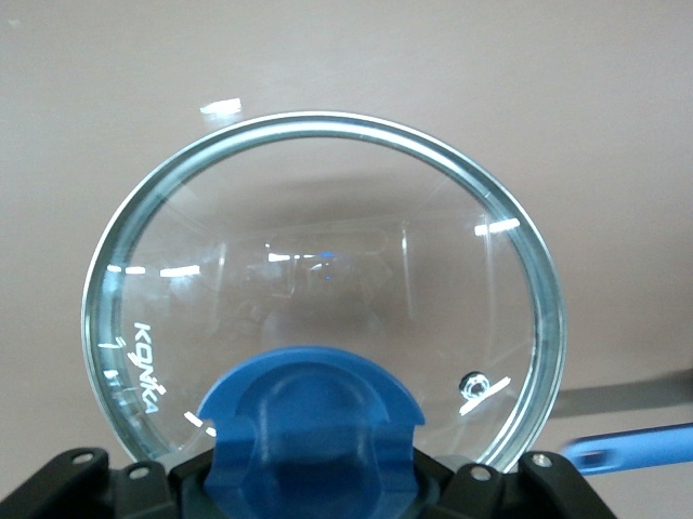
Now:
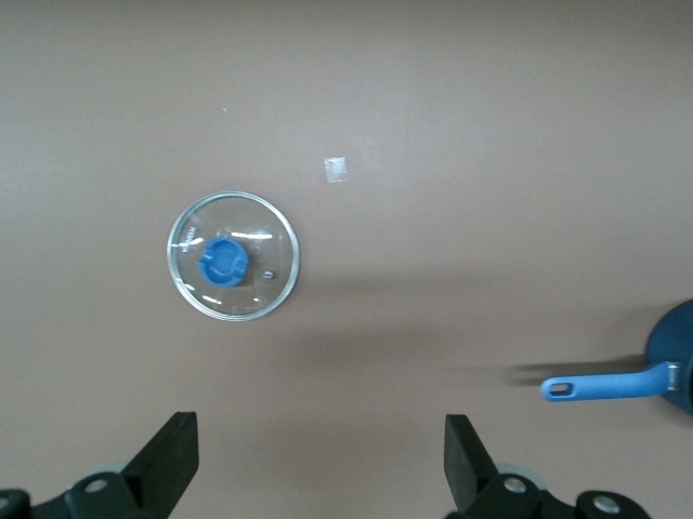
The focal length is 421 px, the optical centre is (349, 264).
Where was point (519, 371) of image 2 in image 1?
hidden
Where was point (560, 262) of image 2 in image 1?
[585, 248]
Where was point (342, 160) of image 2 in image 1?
[237, 105]
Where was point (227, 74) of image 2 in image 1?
out of view
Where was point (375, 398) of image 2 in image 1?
hidden
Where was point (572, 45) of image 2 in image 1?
out of view
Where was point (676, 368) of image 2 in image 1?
out of view
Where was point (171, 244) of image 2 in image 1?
out of view
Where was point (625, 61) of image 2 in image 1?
out of view
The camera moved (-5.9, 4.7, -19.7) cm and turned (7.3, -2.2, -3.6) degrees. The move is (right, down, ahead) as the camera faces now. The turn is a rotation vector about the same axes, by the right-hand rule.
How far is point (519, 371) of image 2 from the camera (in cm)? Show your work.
In image 1: hidden, so can't triangulate
Estimated depth ≈ 56.7 cm
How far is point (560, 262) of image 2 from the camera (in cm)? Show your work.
In image 1: (585, 248)
Lens distortion: small
With the camera's turn undone = (585, 248) rotated by (-7.3, 2.2, 3.6) degrees = (607, 318)
Disparity in y = 318 − 262 = 56 px
Pixels from centre = 318 − 264 = 54 px
Depth = (focal length × move down − pixels from centre × move ahead) / disparity = (421 × 4.7 − 54 × (-19.7)) / 56 = (1978.7 − (-1063.8)) / 56 = 3042.5 / 56 = 54.3 cm
